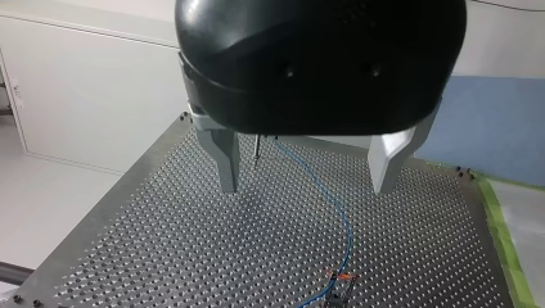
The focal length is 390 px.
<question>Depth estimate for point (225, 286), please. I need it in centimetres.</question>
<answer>63.6 cm.</answer>
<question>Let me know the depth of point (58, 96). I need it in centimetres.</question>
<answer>173.3 cm.</answer>
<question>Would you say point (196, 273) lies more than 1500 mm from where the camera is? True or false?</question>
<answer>False.</answer>
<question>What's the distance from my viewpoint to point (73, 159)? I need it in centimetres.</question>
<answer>193.0 cm.</answer>
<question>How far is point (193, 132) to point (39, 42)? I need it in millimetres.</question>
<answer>1028 mm.</answer>
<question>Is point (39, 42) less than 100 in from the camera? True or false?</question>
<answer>True.</answer>
